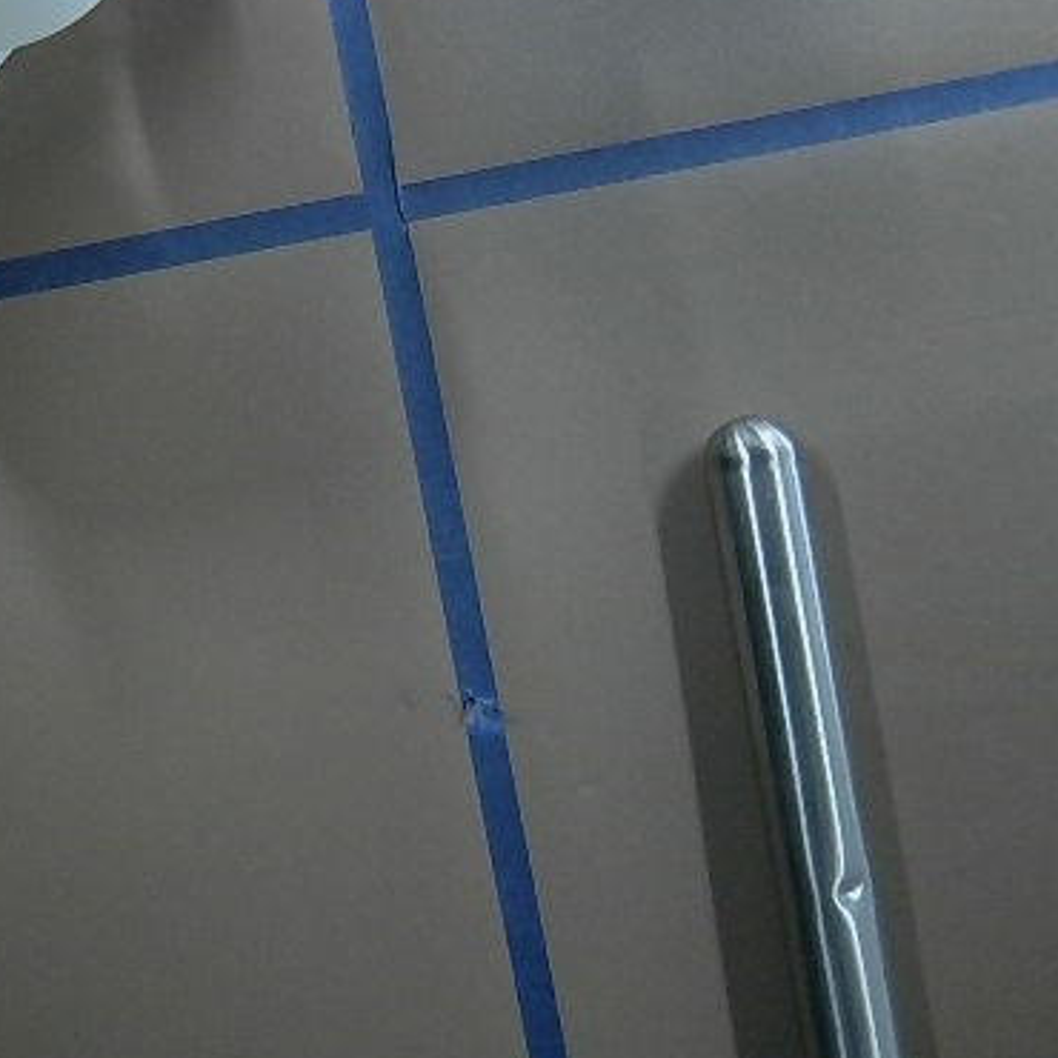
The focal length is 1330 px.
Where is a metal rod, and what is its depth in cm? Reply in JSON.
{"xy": [762, 516], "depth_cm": 33.1}
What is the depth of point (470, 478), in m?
0.346
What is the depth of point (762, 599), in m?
0.331
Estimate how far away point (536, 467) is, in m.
0.346
